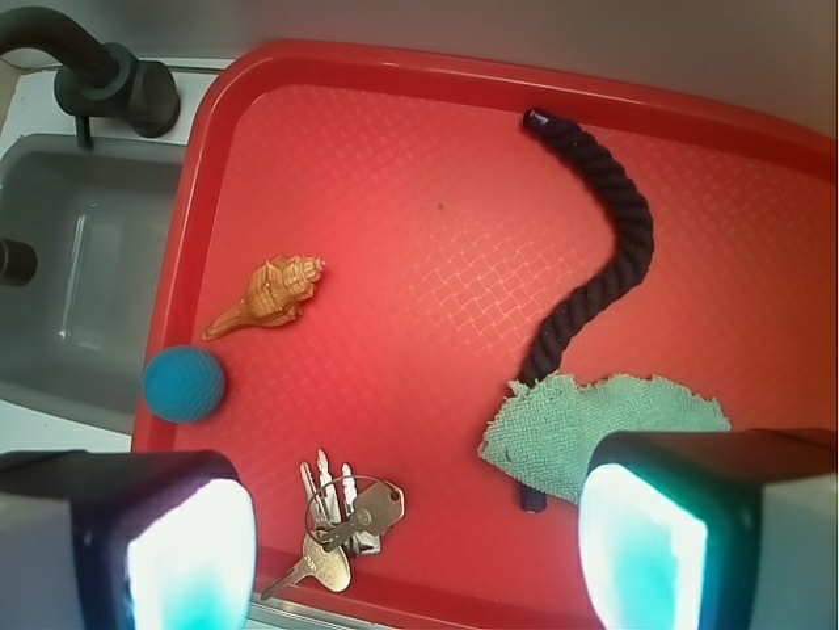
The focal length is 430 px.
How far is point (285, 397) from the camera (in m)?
0.248
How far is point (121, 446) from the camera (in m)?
0.257
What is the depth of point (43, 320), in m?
0.262
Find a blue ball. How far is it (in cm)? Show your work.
Pixel: (185, 377)
Opposite edges: (143, 384), (223, 384)
Apparent size = 223 - 143 = 80 px
True size ≈ 4.1 cm
Depth = focal length · true size / apparent size = 430 · 4.1 / 80 = 22.0 cm
